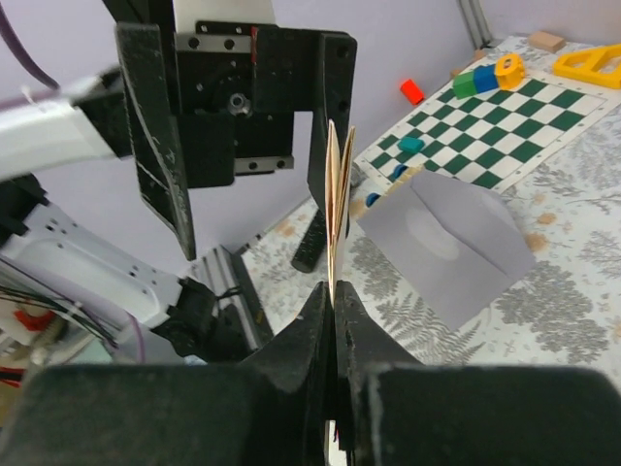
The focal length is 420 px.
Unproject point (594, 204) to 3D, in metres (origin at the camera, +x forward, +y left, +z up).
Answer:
(0.478, -0.339, 0.034)

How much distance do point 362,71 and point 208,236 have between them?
474 millimetres

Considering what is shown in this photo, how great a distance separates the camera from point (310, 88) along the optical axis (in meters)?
0.269

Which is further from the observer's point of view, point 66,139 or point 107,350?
point 107,350

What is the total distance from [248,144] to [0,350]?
4.396ft

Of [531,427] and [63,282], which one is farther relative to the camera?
[63,282]

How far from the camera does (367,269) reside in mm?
623

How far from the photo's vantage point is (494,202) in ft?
1.759

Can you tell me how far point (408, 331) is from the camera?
1.681ft

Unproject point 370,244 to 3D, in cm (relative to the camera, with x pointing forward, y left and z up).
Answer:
(65.5, -9.5, -1.8)

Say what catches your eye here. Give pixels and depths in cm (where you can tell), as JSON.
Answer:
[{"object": "pale grey-lavender envelope", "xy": [450, 244], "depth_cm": 52.9}, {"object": "letter", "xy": [340, 194]}]

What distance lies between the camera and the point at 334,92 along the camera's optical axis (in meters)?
0.254

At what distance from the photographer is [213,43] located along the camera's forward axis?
9.80 inches

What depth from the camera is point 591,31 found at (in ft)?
2.168

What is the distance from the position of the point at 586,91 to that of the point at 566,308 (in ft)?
1.225

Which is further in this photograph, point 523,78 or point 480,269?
point 523,78

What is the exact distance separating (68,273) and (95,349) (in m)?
0.498

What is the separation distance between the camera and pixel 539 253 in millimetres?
478
